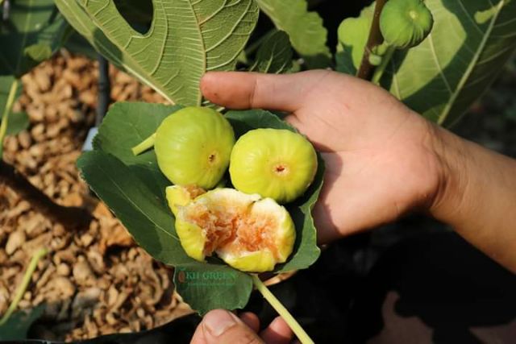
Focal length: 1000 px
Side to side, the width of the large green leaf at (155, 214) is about 13 cm.
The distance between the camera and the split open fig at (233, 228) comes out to 57 cm.
